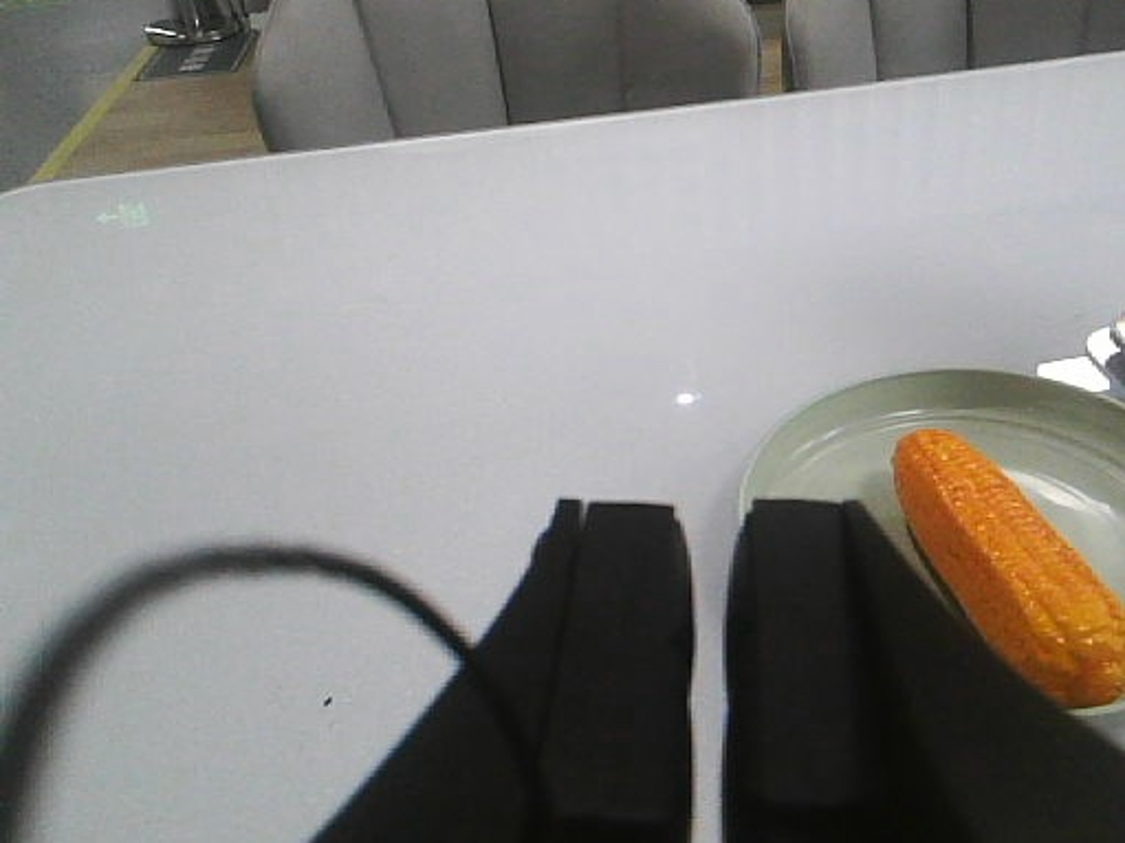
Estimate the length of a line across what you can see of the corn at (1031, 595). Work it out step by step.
True span: about 12.9 cm
Endpoints: (896, 448), (1119, 691)
Span in the image = sqrt((1119 - 896)^2 + (691 - 448)^2) = 330 px
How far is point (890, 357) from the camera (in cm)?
57.7
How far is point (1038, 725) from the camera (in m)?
0.075
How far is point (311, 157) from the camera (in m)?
0.858
